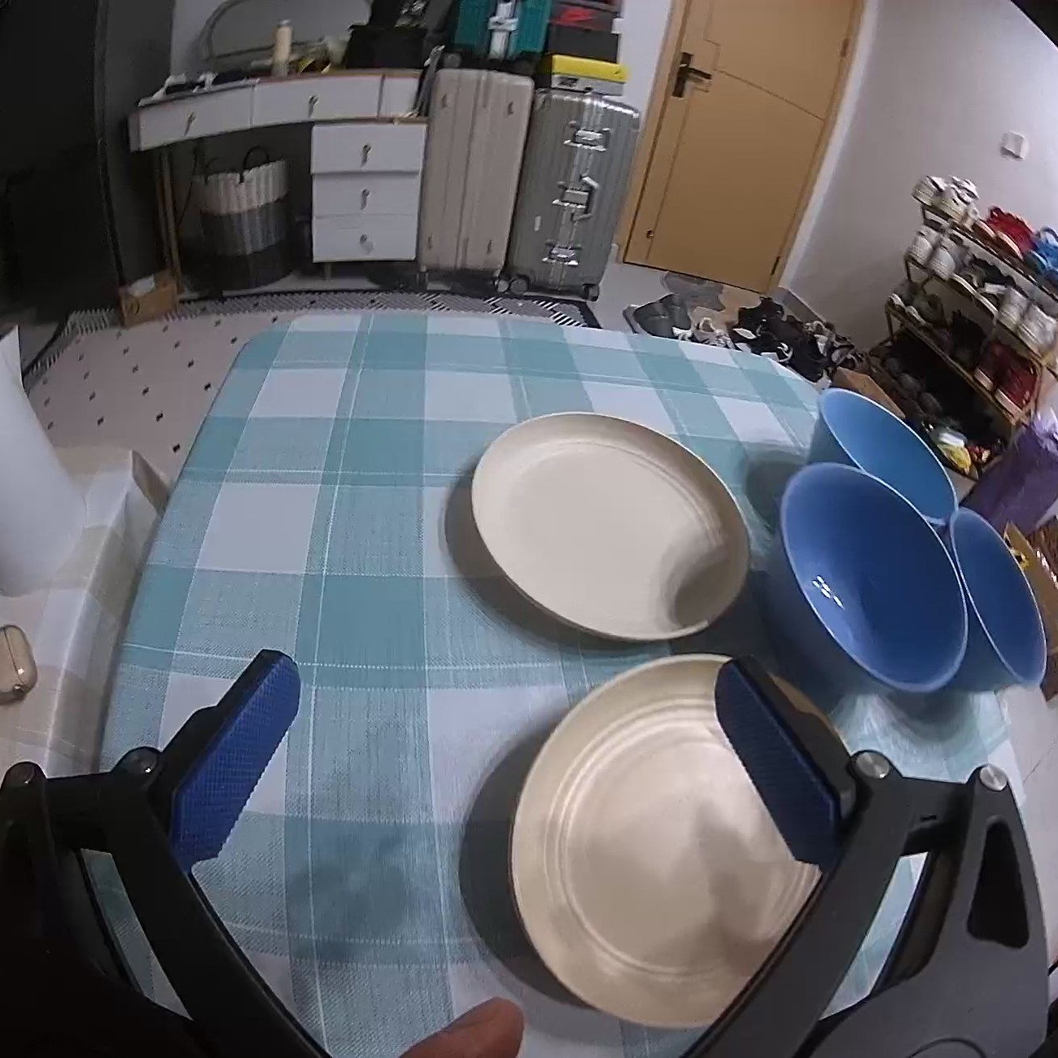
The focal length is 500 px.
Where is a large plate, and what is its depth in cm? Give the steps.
Pixel: (606, 519)
Opposite edges: (477, 465), (741, 585)
Span in pixels = sqrt((741 - 477)^2 + (585 - 465)^2) = 290 px
Physical span: about 23.4 cm
Depth = focal length * physical span / span in pixels = 500 * 23.4 / 290 = 40.3 cm
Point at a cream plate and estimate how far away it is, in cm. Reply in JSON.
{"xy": [661, 883], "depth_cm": 22.2}
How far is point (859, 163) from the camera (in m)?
1.734
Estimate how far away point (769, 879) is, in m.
0.220
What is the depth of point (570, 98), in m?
1.305
